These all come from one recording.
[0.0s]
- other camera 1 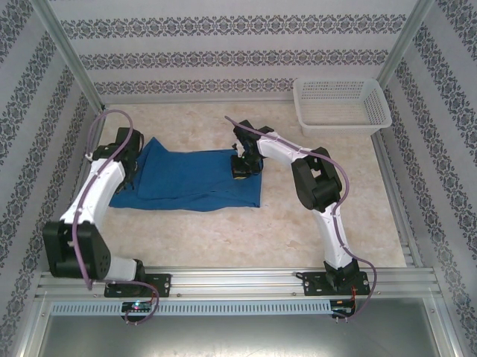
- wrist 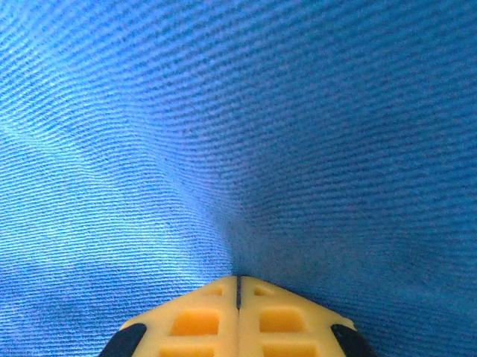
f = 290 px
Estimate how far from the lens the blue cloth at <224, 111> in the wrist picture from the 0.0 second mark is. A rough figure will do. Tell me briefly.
I'd say 2 in.
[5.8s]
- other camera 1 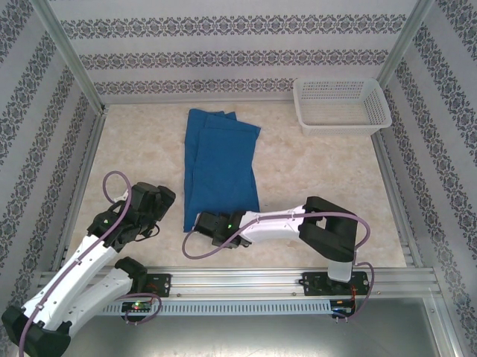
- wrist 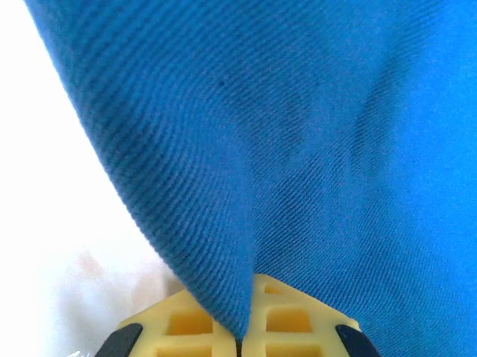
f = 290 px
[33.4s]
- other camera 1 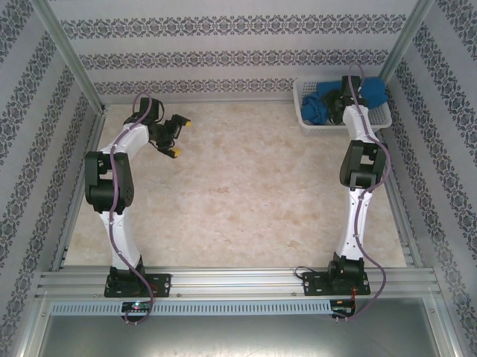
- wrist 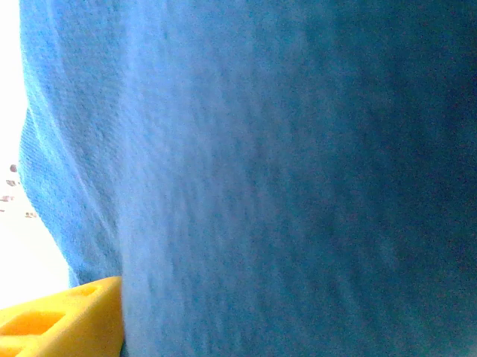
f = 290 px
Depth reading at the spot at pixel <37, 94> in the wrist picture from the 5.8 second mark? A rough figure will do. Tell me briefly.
The depth is 3 in.
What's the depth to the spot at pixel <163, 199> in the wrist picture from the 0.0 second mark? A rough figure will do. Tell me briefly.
Looks like 4 in.
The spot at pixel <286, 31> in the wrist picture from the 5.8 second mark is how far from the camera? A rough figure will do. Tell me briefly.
It's roughly 3 in from the lens.
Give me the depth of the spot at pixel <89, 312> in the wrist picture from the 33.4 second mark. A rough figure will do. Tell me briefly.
It's about 3 in away.
